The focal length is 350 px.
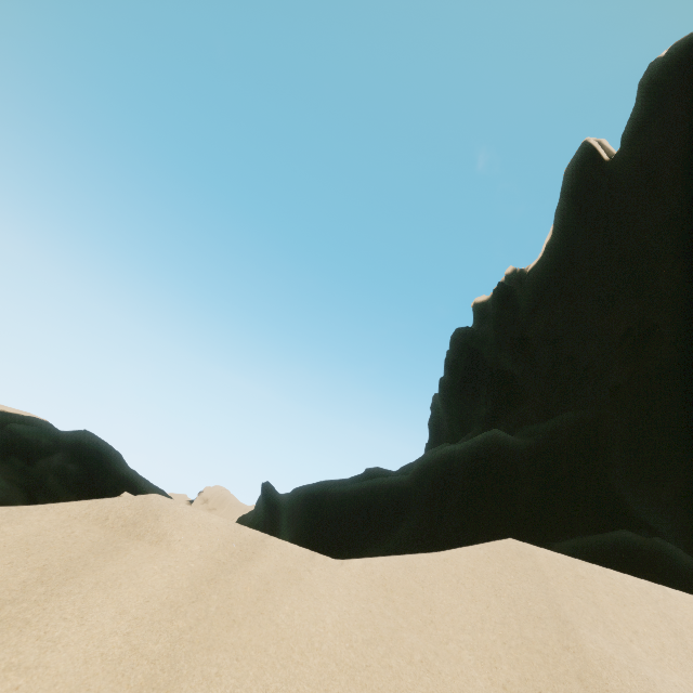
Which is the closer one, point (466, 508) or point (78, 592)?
point (78, 592)

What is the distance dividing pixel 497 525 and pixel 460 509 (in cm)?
141

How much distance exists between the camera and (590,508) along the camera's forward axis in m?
12.3

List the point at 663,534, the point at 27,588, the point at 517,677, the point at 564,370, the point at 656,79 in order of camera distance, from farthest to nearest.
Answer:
the point at 564,370, the point at 656,79, the point at 663,534, the point at 517,677, the point at 27,588

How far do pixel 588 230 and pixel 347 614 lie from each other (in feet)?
68.5

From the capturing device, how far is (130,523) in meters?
1.39

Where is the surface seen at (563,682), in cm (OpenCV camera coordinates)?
(78, 121, 125)

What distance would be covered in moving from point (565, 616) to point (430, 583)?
1.94 feet

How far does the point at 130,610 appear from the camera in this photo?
40.2 inches

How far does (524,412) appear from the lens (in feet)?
58.2

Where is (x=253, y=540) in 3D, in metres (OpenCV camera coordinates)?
(-0.41, 0.86, 1.53)

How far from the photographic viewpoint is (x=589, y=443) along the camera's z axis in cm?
1316

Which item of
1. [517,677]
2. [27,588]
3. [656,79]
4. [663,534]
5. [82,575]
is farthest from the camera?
[656,79]

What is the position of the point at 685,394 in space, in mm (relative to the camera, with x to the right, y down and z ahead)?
(10555, 1498, 10773)

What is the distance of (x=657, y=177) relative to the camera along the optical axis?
42.1 ft

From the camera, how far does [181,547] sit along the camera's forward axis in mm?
1323

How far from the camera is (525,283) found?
22.0 metres

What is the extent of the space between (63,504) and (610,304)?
1868 centimetres

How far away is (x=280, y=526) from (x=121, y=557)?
24419mm

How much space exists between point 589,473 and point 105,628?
15730 millimetres

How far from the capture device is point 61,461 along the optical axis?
991 cm

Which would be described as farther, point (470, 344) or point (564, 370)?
point (470, 344)

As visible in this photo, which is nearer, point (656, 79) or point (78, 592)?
point (78, 592)
